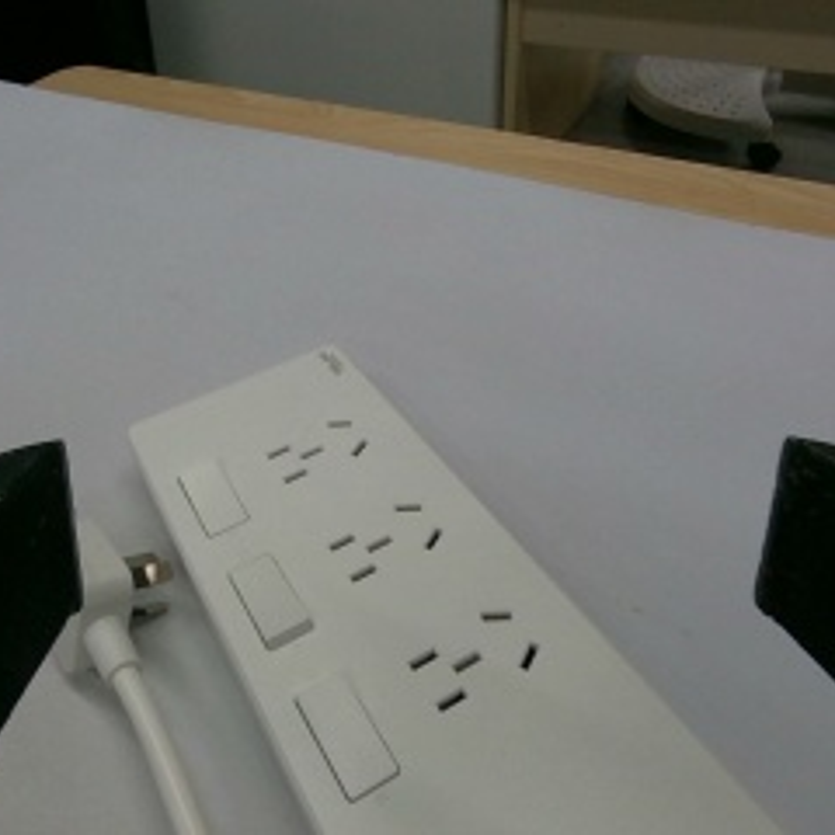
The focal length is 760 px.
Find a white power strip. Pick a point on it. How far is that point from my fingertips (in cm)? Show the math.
Where the fingertips would meet: pixel (410, 461), depth ≈ 11.2 cm
White power strip: pixel (460, 718), depth ≈ 18.0 cm
Forward = object depth − fingertip depth = 18.0 − 11.2 = 6.8 cm
Right of the fingertips ≈ 1.8 cm
Down from the fingertips ≈ 6.5 cm
Straight-line distance = √(forward² + right² + down²) = √(6.8² + 1.8² + 6.5²) = 9.6 cm
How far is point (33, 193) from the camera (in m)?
0.461
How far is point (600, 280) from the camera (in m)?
0.344
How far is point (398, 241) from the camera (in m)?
0.383
